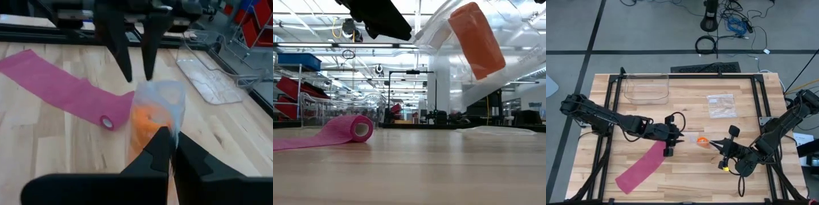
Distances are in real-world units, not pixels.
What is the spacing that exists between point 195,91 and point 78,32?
1.313 ft

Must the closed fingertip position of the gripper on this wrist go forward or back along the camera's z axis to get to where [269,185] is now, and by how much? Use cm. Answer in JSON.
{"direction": "back", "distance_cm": 7.4}

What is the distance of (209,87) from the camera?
1.803 ft

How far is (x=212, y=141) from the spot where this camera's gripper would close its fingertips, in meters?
0.328

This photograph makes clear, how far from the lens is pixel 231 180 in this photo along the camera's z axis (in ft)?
0.132

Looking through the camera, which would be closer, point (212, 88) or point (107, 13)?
point (107, 13)

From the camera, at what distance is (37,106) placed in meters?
0.390

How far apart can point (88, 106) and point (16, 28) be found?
0.355m

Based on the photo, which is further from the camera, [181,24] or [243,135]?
[243,135]

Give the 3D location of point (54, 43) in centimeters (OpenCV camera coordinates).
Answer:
(-24.0, -17.6, 56.9)

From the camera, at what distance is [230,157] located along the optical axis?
1.210 ft

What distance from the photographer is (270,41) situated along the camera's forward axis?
8.709 ft

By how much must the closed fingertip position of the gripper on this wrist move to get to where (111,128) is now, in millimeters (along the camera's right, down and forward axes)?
(-69, 32, 265)

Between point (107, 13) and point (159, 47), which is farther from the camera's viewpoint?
point (159, 47)

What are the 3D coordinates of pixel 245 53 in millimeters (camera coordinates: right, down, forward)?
(1790, -807, 2852)

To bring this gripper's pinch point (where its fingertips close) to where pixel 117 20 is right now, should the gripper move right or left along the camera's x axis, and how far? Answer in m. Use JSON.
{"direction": "left", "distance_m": 0.042}

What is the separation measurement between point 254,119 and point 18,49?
2.193 ft

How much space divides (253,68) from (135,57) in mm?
2869

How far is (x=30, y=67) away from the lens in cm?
47.2

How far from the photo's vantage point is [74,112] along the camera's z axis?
0.393m

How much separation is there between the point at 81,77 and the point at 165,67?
26.4cm

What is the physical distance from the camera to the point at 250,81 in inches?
20.38

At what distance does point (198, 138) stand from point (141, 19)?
0.908ft

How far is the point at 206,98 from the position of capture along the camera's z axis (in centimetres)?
50.3

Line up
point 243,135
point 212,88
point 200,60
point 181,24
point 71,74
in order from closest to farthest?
point 181,24 < point 243,135 < point 71,74 < point 212,88 < point 200,60

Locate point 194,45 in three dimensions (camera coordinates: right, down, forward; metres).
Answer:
(0.231, -0.229, 0.720)

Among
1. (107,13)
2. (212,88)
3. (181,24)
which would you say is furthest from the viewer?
(212,88)
